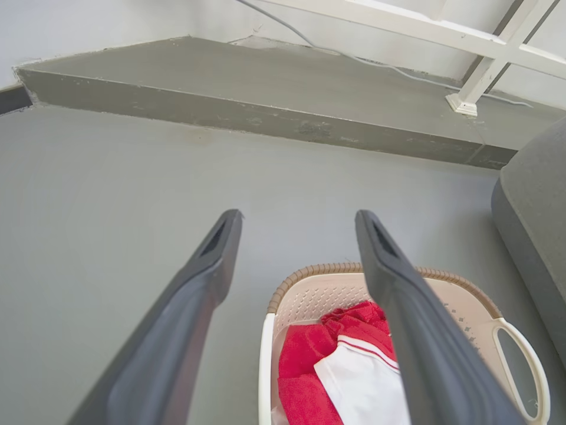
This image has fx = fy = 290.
I'd like the distance from the camera to point <281, 179>.
A) 39.4 cm
B) 86.3 cm
C) 58.3 cm
Answer:
C) 58.3 cm
Not the pixel distance, the real one: how far is point <186, 297> from point <258, 32>?
A) 87.5 cm
B) 169.0 cm
Answer:
A) 87.5 cm
What distance separates point <50, 383> from point <401, 217>?
A) 36.2 cm
B) 101.7 cm
C) 60.7 cm
D) 170.4 cm
Answer:
C) 60.7 cm
As seen in the photo, which lies farther from the camera: point <186, 297> or point <298, 158>?
A) point <186, 297>
B) point <298, 158>
Answer:
B) point <298, 158>
What's the z-distance of point <563, 170> from the camera?
A) 21.2 cm
B) 10.5 cm
C) 43.0 cm
D) 5.2 cm
Answer:
C) 43.0 cm
Point <258, 32> or point <50, 383>, farther from camera?
A) point <258, 32>
B) point <50, 383>
Answer:
A) point <258, 32>
